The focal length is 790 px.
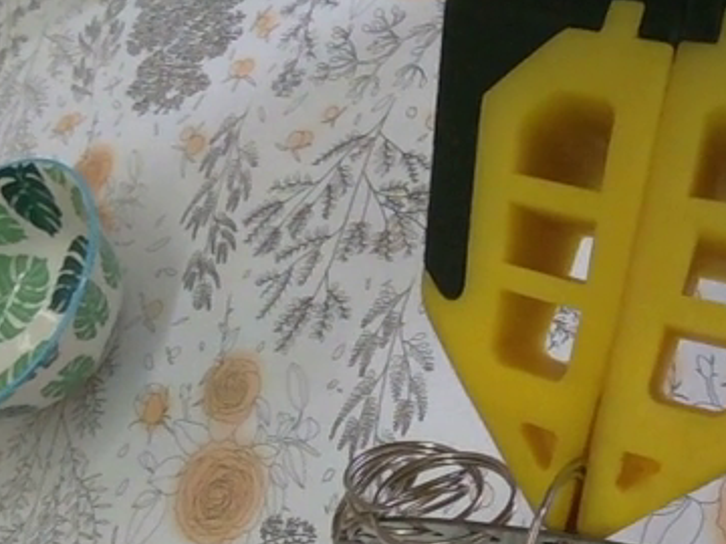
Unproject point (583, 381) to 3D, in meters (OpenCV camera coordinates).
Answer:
(0.026, 0.013, 0.092)

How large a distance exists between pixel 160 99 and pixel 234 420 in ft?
0.658

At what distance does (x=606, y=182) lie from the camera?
8.5cm

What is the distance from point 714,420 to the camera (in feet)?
0.278

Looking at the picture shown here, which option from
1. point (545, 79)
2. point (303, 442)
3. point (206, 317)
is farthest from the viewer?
point (206, 317)

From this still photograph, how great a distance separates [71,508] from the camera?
1.058 feet

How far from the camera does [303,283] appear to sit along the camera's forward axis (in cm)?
32.3

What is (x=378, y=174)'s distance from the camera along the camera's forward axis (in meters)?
0.334

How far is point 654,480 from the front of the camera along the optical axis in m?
0.090

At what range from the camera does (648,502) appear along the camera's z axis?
0.298 feet

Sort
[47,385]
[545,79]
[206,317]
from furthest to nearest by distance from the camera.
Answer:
[206,317] > [47,385] > [545,79]

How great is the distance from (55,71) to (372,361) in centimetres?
31.5

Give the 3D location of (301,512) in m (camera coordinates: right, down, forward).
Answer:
(-0.022, 0.085, 0.273)

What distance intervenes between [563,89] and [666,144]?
0.013 meters

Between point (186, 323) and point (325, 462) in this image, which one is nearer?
point (325, 462)

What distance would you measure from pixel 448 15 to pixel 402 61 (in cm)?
27.5

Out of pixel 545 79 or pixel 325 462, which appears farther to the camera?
pixel 325 462

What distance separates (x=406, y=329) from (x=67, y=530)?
0.162m

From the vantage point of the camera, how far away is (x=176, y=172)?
39.5 cm

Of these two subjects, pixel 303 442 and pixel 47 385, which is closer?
pixel 303 442

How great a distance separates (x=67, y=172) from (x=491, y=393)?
27.9 cm

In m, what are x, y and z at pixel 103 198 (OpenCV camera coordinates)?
(-0.131, -0.037, 0.411)

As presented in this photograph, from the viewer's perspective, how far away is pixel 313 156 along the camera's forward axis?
35.6 centimetres
